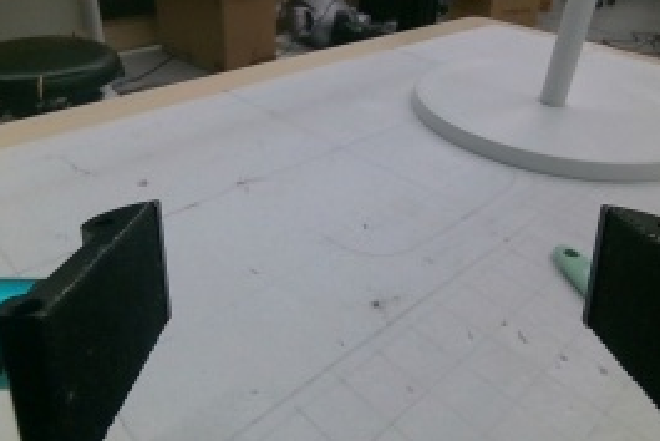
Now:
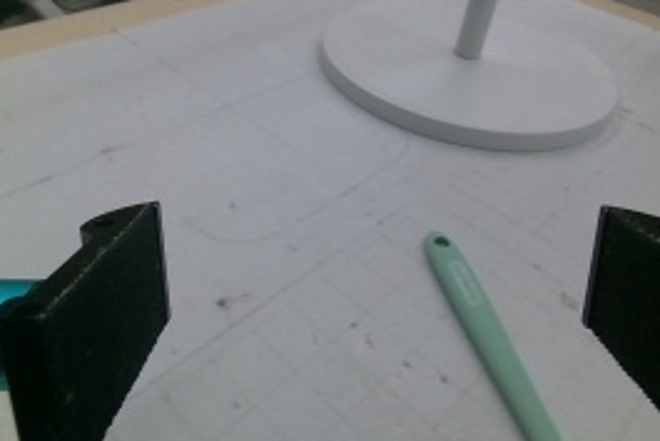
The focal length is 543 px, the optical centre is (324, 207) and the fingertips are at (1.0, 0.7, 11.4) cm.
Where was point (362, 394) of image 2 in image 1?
[527, 382]
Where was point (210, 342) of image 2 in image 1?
[373, 336]
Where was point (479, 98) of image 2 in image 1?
[573, 136]
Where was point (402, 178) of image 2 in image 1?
[517, 203]
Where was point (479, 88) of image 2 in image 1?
[571, 129]
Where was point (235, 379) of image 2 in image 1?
[404, 367]
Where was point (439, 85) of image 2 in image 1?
[533, 127]
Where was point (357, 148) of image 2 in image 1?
[469, 180]
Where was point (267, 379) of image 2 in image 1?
[434, 368]
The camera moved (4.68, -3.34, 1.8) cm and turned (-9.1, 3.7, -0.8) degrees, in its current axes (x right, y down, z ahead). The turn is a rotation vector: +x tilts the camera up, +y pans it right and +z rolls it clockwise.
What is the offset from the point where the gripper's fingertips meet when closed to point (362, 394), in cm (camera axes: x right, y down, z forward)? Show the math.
In image 1: (527, 382)
Lens distortion: small
Without the rotation = (527, 382) rotated by (9.1, -3.7, 0.8) degrees = (480, 290)
Disparity in x = 480 − 362 = 118 px
Pixels from centre = 480 − 324 = 156 px
Depth = (focal length × move right − pixels from centre × move ahead) ÷ disparity = (543 × 4.68 − 156 × 1.8) ÷ 118 = (2541.24 − 280.8) ÷ 118 = 2260.44 ÷ 118 = 19.2 cm
Right of the camera = (x − centre x) × depth ÷ focal length = (362 − 324) × 19.2 ÷ 543 = 1.3 cm
Down from the camera = (y − centre y) × depth ÷ focal length = (394 − 207) × 19.2 ÷ 543 = 6.6 cm
From the fingertips = (right, down, depth) − fingertips = (1.3, 6.6, 19.2) − (1.0, 0.7, 11.4) = (0.3, 5.9, 7.8) cm
Would closing now pinch that exact spot? no
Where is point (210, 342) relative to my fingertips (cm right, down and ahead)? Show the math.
In image 1: (373, 336)
Lens distortion: small
Without the rotation = (373, 336) rotated by (9.1, -3.7, 0.8) degrees = (336, 248)
Disparity in x = 336 − 210 = 126 px
Pixels from centre = 336 − 324 = 12 px
Depth = (focal length × move right − pixels from centre × move ahead) ÷ disparity = (543 × 4.68 − 12 × 1.8) ÷ 126 = (2541.24 − 21.6) ÷ 126 = 2519.64 ÷ 126 = 20.0 cm
Right of the camera = (x − centre x) × depth ÷ focal length = (210 − 324) × 20.0 ÷ 543 = -4.2 cm
Down from the camera = (y − centre y) × depth ÷ focal length = (342 − 207) × 20.0 ÷ 543 = 5.0 cm
From the fingertips = (right, down, depth) − fingertips = (-4.2, 5.0, 20.0) − (1.0, 0.7, 11.4) = (-5.2, 4.3, 8.6) cm
Would closing now pinch that exact spot? no
